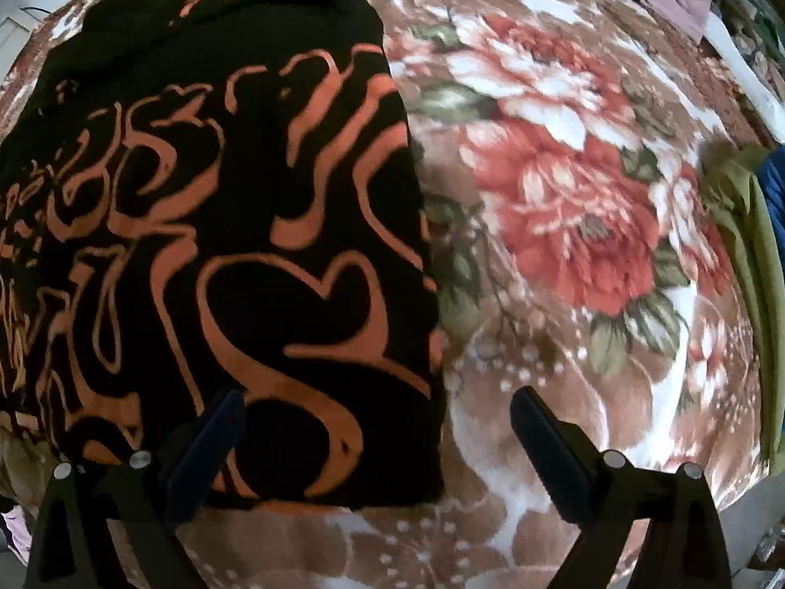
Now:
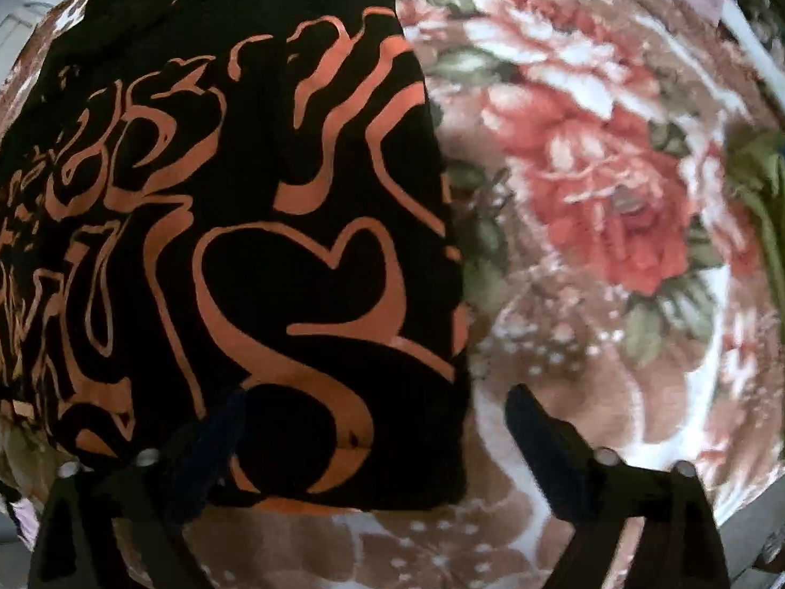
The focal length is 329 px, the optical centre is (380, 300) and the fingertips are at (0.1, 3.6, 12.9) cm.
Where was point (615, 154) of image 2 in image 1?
[586, 184]
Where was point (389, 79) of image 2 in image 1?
[375, 120]
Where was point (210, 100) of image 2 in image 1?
[209, 132]
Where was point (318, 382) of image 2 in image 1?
[312, 397]
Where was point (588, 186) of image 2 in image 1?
[557, 216]
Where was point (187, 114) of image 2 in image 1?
[187, 145]
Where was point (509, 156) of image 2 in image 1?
[484, 191]
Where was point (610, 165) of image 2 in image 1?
[580, 195]
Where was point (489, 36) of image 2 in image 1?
[470, 70]
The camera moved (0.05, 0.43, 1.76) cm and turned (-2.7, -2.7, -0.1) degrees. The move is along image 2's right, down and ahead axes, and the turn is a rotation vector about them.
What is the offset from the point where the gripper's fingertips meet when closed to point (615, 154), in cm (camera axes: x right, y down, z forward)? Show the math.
Same point in image 1: (586, 184)
Lens distortion: too large to triangulate
Depth: about 14.0 cm
Right of the camera: about 13.7 cm
Down from the camera: about -8.5 cm
Offset = (right, down, depth) - fingertips = (13.7, -8.5, 14.0) - (0.1, 3.6, 12.9) = (13.6, -12.1, 1.1) cm
Would the fingertips close on that exact spot? no
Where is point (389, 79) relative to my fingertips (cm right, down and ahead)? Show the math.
Same point in image 1: (375, 120)
Lens distortion: too large to triangulate
Depth: about 13.7 cm
Right of the camera: about 0.4 cm
Down from the camera: about -11.0 cm
Offset = (right, down, depth) - fingertips = (0.4, -11.0, 13.7) - (0.1, 3.6, 12.9) = (0.3, -14.6, 0.8) cm
Would the fingertips close on that exact spot? no
